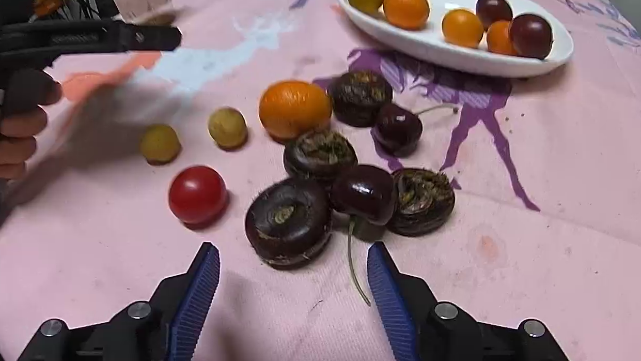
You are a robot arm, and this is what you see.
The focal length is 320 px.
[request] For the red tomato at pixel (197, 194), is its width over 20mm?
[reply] yep
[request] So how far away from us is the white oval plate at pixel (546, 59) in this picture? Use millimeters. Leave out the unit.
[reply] 175
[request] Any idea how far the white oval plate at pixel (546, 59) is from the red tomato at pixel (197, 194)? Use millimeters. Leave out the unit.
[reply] 259
